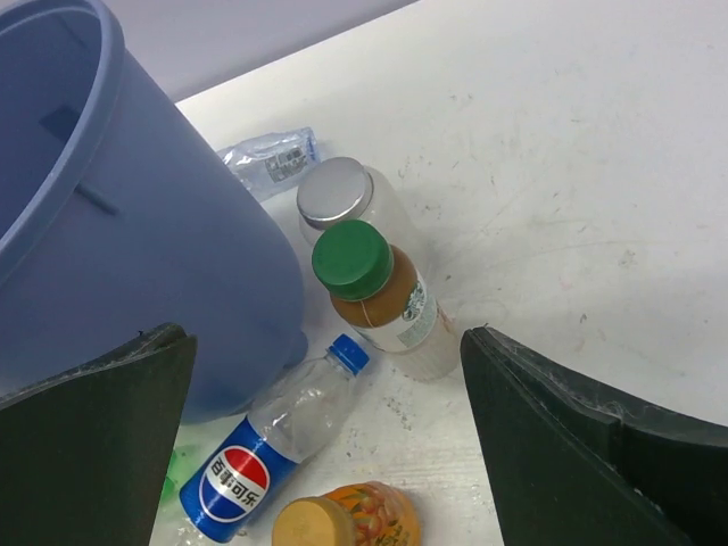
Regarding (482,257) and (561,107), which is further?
(561,107)

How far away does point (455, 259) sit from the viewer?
421 millimetres

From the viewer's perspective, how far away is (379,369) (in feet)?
1.32

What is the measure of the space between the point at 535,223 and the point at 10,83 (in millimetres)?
409

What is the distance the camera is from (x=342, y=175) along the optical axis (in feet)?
1.09

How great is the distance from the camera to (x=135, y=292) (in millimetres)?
249

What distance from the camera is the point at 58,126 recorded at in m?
0.37

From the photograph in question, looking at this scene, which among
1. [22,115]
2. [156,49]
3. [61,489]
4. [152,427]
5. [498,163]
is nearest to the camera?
[61,489]

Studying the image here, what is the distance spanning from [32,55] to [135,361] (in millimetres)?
328

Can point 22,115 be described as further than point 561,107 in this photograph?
No

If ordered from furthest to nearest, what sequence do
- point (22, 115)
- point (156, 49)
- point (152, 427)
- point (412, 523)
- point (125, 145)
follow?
point (156, 49)
point (22, 115)
point (412, 523)
point (125, 145)
point (152, 427)

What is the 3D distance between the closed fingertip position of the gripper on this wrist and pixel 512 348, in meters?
0.06

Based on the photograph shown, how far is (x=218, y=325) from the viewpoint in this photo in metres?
0.32

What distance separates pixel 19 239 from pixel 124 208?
0.164 feet

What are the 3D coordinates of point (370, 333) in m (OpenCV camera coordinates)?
(0.003, 0.035, 0.289)

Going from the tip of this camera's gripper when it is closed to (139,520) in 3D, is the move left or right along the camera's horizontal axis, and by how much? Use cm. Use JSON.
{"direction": "left", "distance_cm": 3.9}

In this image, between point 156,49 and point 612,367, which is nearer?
point 612,367

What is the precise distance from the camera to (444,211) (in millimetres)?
445

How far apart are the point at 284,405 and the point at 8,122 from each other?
0.973ft

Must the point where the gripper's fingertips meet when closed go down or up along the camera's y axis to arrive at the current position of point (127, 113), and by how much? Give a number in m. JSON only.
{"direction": "up", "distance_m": 0.094}

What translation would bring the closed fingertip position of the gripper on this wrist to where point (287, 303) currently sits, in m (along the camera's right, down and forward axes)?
(-0.049, 0.006, 0.236)

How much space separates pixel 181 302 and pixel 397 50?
41.0 centimetres

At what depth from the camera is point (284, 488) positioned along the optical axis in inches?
15.27

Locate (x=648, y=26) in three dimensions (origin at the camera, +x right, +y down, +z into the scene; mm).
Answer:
(253, -220, 450)

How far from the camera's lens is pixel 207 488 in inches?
13.62

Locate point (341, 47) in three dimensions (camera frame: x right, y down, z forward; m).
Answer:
(-0.027, -0.273, 0.595)

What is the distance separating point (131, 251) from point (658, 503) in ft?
0.77
